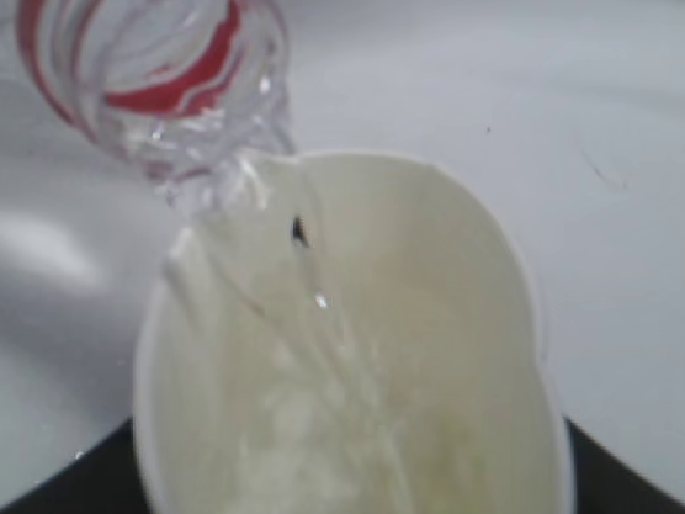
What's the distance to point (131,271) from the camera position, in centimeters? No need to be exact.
20

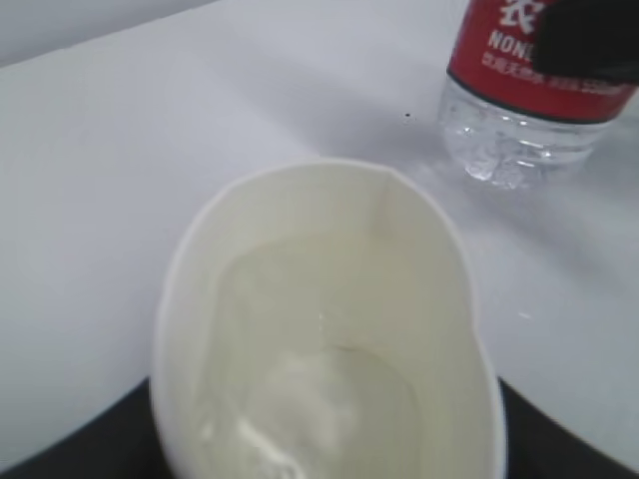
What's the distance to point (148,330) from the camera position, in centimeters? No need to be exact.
19

